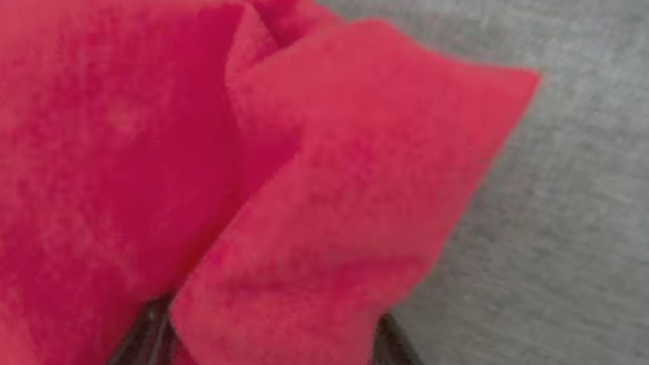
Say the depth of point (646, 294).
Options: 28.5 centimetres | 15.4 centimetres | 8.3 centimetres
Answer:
8.3 centimetres
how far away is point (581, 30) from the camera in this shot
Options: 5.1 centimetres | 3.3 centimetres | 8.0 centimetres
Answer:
8.0 centimetres
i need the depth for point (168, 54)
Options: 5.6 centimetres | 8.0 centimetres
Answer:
8.0 centimetres
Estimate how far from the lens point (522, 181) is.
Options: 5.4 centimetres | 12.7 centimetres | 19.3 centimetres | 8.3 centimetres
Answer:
8.3 centimetres
